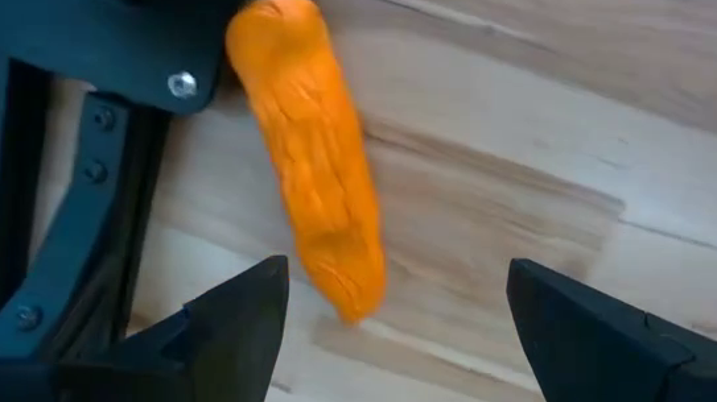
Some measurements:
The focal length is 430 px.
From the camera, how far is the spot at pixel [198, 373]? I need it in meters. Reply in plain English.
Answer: The spot at pixel [198, 373] is at a depth of 0.061 meters.
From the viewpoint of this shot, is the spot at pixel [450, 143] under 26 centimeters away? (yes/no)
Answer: Yes.
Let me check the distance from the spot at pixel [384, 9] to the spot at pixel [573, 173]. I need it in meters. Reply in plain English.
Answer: The spot at pixel [384, 9] and the spot at pixel [573, 173] are 0.096 meters apart.
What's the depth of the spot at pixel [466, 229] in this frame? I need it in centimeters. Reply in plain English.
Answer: The camera sees the spot at pixel [466, 229] at a depth of 17.5 centimeters.
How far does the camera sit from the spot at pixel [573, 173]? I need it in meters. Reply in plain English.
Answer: In camera coordinates, the spot at pixel [573, 173] has a depth of 0.163 meters.
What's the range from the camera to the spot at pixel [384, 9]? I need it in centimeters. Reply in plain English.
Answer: The spot at pixel [384, 9] appears at a camera distance of 16.1 centimeters.
